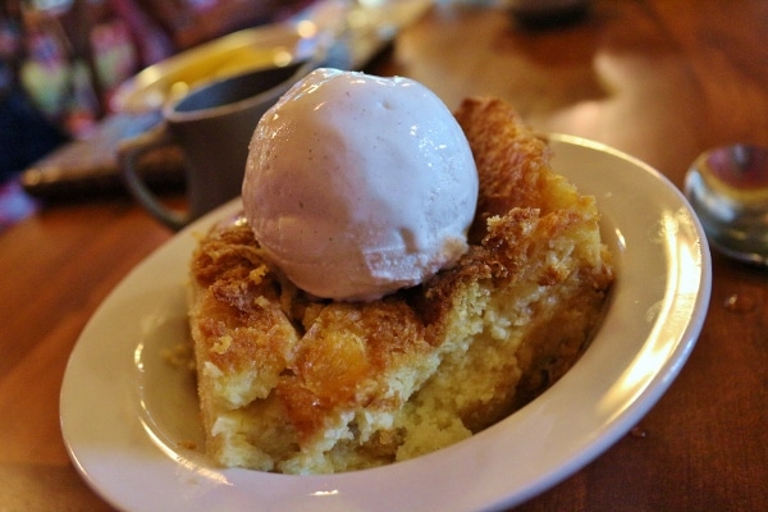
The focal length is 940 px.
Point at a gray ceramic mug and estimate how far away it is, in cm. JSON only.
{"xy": [208, 140], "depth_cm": 39.7}
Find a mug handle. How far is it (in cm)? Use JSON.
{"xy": [137, 182], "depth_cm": 41.0}
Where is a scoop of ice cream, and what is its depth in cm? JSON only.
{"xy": [359, 184], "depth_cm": 28.4}
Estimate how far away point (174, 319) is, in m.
0.331
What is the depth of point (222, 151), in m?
0.400
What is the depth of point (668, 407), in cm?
28.0
